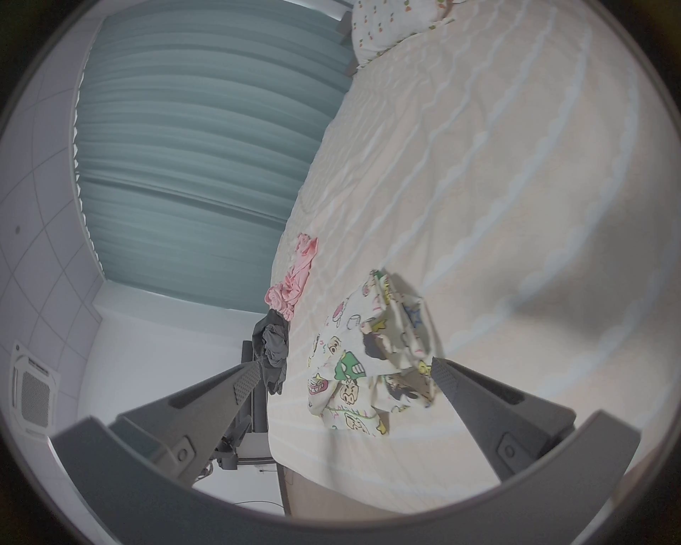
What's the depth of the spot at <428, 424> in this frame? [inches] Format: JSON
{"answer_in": 6.0}
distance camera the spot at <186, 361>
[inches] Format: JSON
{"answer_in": 68.3}
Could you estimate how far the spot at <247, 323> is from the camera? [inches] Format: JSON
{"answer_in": 96.0}
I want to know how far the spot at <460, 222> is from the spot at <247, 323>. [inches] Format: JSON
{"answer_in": 110.6}
